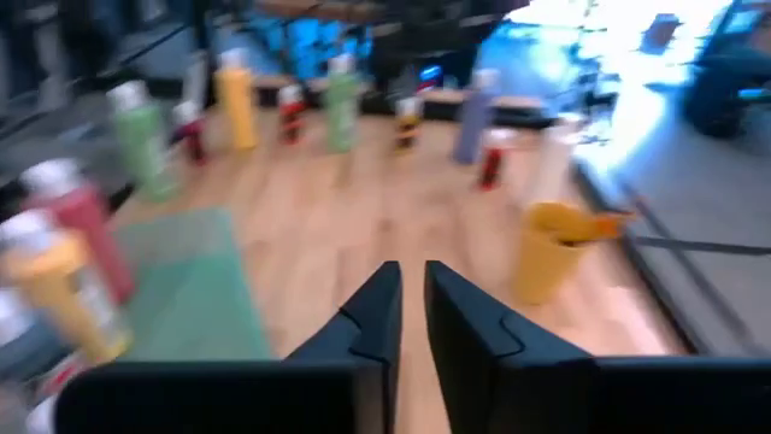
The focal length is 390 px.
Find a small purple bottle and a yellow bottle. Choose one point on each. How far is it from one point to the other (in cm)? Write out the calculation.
Small purple bottle: pixel (477, 106), depth ~ 65.6 cm
Yellow bottle: pixel (234, 74), depth ~ 61.4 cm
Gap across the image ~ 39.4 cm
Depth gap = 65.6 - 61.4 = 4.2 cm
Straight-line distance = sqrt(gap across the image**2 + depth gap**2) = sqrt(39.4**2 + 4.2**2) = 39.6 cm
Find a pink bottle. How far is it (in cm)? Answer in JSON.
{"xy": [63, 193], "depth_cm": 34.2}
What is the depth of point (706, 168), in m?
2.546
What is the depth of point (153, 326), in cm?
41.0
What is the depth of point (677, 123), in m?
3.088
